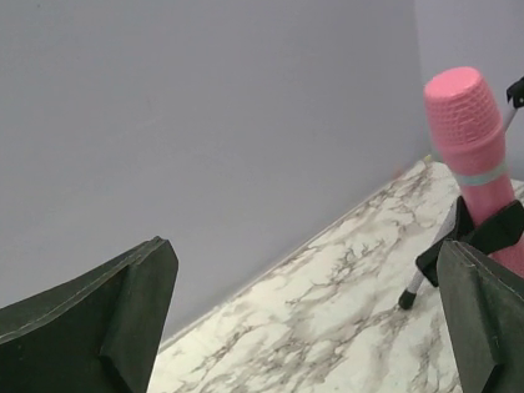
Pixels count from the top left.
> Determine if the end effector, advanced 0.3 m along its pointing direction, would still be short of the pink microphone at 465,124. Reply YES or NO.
NO.
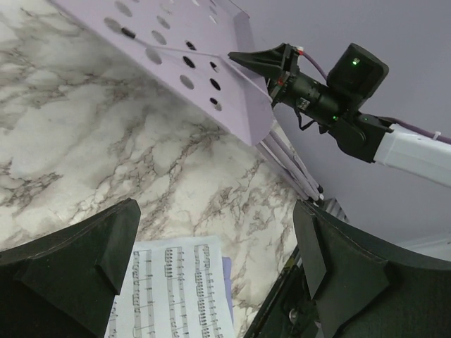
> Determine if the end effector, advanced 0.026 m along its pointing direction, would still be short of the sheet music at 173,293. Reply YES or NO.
YES.
